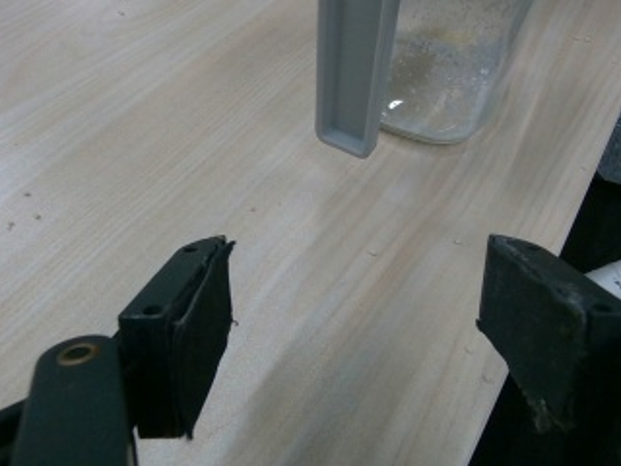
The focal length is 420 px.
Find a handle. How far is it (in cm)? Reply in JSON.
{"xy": [356, 22], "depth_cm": 11.8}
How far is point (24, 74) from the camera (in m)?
0.213
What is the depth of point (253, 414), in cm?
12.4
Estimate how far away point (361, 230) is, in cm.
16.0
